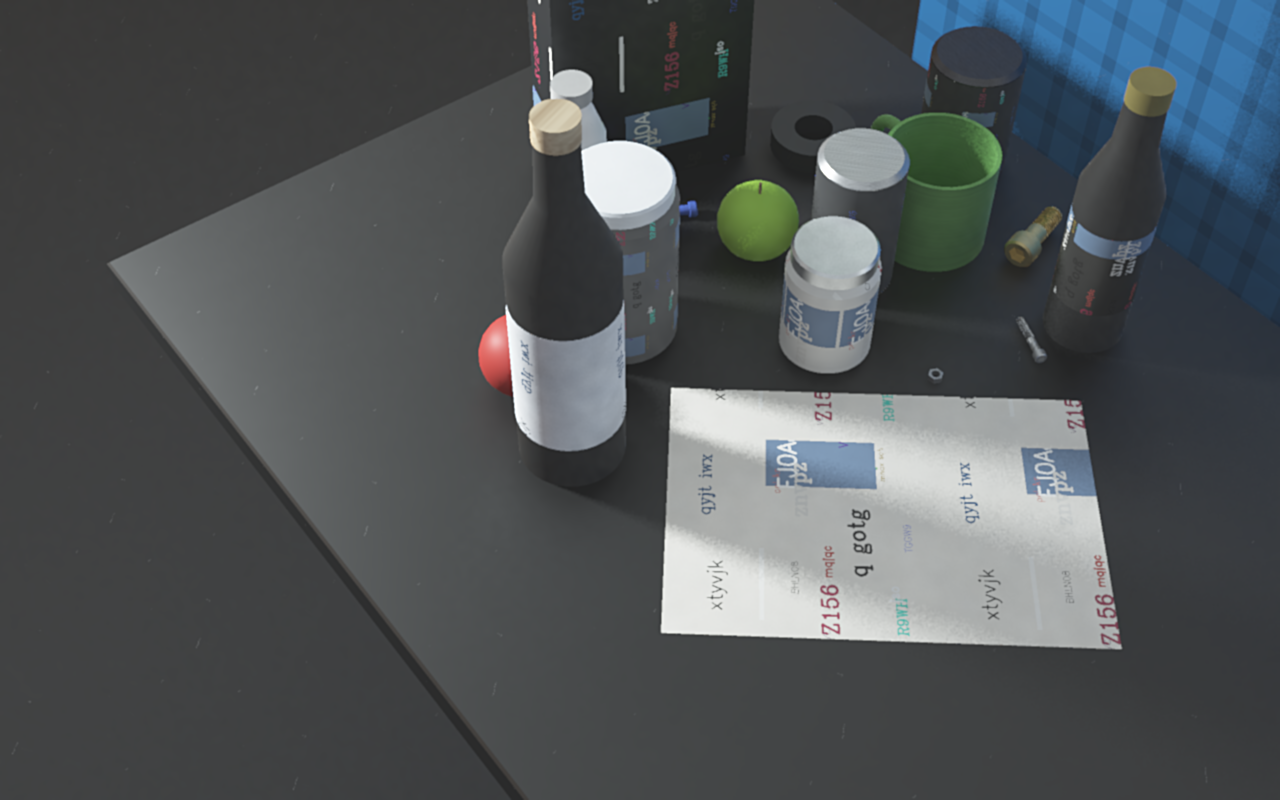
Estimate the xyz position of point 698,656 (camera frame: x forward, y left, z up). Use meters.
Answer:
(1.084, -0.038, -0.165)

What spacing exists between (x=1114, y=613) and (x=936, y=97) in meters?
0.441

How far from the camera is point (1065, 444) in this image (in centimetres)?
119.6

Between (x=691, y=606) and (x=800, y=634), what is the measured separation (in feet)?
0.242

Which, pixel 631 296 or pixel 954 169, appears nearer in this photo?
pixel 631 296

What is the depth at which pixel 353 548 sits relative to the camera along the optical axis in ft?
3.739

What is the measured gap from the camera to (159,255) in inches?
52.04

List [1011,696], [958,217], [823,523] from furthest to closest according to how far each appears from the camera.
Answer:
1. [958,217]
2. [823,523]
3. [1011,696]

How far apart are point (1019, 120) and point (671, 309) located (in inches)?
27.18

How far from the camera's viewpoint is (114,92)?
279.3cm

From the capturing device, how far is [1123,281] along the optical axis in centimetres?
119.8

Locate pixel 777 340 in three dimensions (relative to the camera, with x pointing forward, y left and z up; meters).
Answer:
(1.262, -0.103, 0.045)

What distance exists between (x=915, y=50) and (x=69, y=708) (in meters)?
1.264

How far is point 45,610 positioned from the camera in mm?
2133

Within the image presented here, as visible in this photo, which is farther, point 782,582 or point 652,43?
point 652,43

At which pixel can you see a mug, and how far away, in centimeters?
[937,212], 126.1 centimeters

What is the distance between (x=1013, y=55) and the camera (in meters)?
1.306

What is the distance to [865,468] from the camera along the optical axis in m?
1.183
